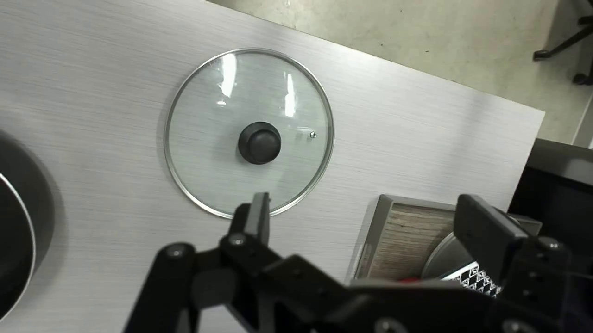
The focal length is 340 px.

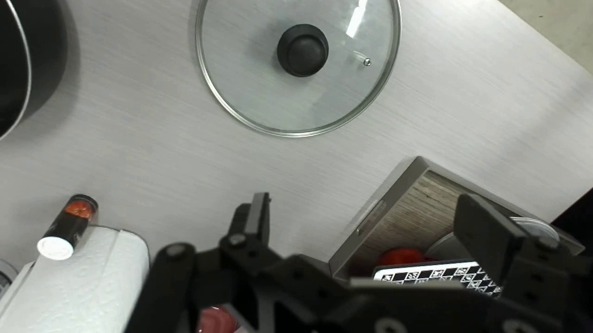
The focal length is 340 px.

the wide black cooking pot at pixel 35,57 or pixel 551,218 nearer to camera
the wide black cooking pot at pixel 35,57
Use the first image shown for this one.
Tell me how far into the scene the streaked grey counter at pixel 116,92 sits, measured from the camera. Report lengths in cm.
41.9 cm
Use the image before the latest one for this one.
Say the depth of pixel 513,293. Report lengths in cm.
8.5 cm
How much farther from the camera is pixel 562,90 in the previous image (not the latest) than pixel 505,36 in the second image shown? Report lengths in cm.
177.0 cm
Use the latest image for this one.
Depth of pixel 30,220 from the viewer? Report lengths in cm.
51.9 cm
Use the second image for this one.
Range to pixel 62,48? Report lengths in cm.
38.1 cm
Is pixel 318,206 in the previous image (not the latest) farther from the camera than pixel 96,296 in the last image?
yes
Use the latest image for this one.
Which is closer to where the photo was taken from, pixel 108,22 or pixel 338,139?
pixel 108,22
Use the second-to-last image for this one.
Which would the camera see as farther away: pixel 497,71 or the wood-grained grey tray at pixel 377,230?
pixel 497,71
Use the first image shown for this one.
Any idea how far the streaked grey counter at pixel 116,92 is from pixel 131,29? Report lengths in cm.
7.8 cm
